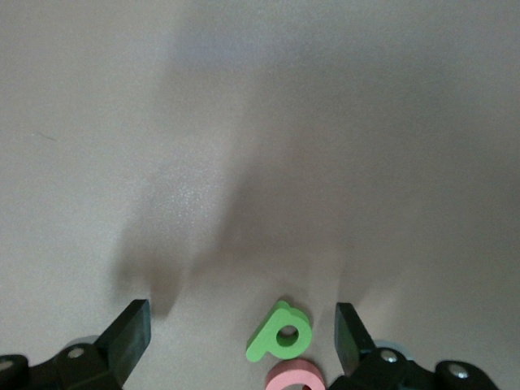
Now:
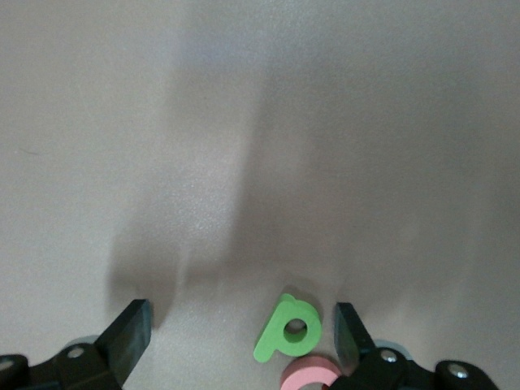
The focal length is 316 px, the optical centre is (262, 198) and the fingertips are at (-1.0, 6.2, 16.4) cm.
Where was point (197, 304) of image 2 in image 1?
[196, 300]
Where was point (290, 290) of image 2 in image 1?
[286, 297]
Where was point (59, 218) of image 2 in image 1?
[71, 206]
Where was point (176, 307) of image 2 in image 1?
[176, 303]
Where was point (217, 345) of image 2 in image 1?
[212, 344]
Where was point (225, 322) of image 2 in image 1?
[221, 321]
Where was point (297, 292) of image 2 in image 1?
[292, 299]
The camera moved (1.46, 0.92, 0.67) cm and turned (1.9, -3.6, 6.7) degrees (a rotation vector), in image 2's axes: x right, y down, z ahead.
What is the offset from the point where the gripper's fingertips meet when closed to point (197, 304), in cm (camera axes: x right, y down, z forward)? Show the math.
Same point in image 1: (196, 300)
Lens distortion: small
Corrected for the turn = (196, 300) rotated by (-1.9, 3.6, -6.7) degrees = (229, 316)
Disparity in x = 229 - 197 = 32 px
Pixels from centre = 229 - 262 = -33 px
Depth = (focal length × move right - pixels from centre × move ahead) / disparity = (316 × 1.46 - (-33) × 0.67) / 32 = (461.36 - (-22.11)) / 32 = 483.47 / 32 = 15.1 cm
Right of the camera = (x - centre x) × depth / focal length = (197 - 262) × 15.1 / 316 = -3.1 cm
Down from the camera = (y - centre y) × depth / focal length = (304 - 198) × 15.1 / 316 = 5.1 cm
From the fingertips = (right, down, depth) - fingertips = (-3.1, 5.1, 15.1) - (-1.0, 6.2, 16.4) = (-2.1, -1.1, -1.3) cm
If I closed now, would that point be between the fingertips? maybe
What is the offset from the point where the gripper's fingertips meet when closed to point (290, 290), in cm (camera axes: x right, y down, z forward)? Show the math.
Same point in image 1: (286, 297)
Lens distortion: small
Corrected for the turn = (286, 297) rotated by (-1.9, 3.6, -6.7) degrees = (319, 305)
Disparity in x = 319 - 290 = 29 px
Pixels from centre = 319 - 262 = 57 px
Depth = (focal length × move right - pixels from centre × move ahead) / disparity = (316 × 1.46 - 57 × 0.67) / 29 = (461.36 - 38.19) / 29 = 423.17 / 29 = 14.6 cm
Right of the camera = (x - centre x) × depth / focal length = (290 - 262) × 14.6 / 316 = 1.3 cm
Down from the camera = (y - centre y) × depth / focal length = (290 - 198) × 14.6 / 316 = 4.3 cm
From the fingertips = (right, down, depth) - fingertips = (1.3, 4.3, 14.6) - (-1.0, 6.2, 16.4) = (2.3, -1.9, -1.8) cm
If I closed now, would that point be between the fingertips? no
